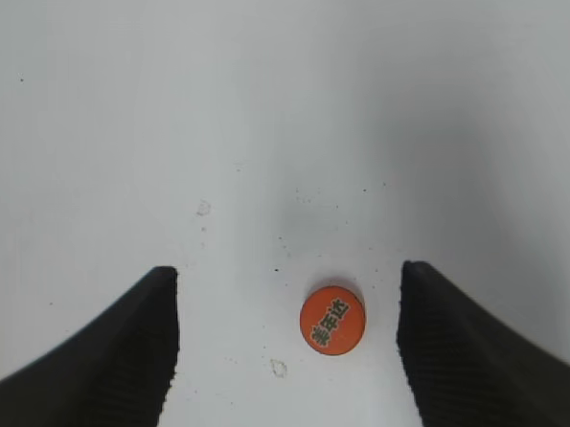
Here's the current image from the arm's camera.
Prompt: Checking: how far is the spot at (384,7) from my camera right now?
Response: 8.7 in

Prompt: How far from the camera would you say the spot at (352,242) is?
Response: 8.5 in

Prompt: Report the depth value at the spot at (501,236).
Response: 7.9 in

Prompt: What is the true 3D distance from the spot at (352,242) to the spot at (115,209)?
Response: 4.9 in

